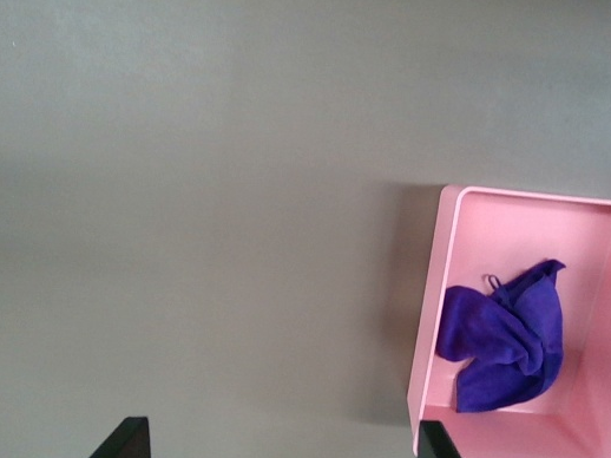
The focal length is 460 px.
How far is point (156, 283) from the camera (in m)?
0.585
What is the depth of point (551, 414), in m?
0.636
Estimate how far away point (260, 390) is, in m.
0.630
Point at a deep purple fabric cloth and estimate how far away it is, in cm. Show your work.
Pixel: (508, 329)
Edge pixels: (443, 356), (562, 323)
Span in the image = √((562 − 443)² + (356 − 323)²) = 123 px
Physical span ≈ 15.2 cm
Depth = focal length × physical span / span in the image = 460 × 15.2 / 123 = 56.8 cm
